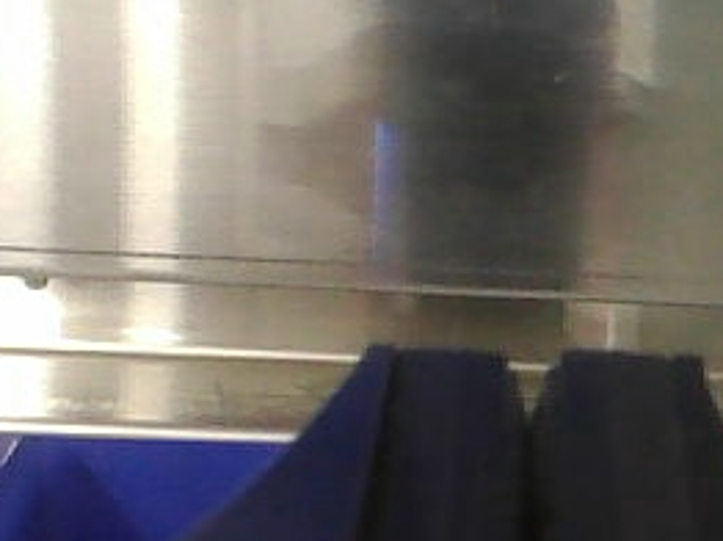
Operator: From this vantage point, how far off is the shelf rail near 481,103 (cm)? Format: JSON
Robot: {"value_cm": 23.4}
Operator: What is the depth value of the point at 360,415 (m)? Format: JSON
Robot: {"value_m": 0.106}
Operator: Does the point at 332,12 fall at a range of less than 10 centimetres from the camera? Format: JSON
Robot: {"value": false}
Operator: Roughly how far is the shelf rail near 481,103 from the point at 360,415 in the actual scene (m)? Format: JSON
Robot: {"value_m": 0.135}
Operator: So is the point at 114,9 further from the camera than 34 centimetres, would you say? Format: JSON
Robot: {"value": false}
